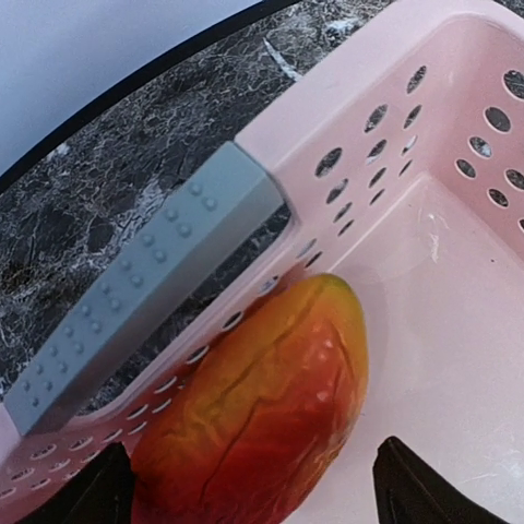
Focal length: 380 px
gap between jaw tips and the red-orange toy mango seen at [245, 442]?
The fingertips are 0.010 meters from the red-orange toy mango seen at [245, 442].

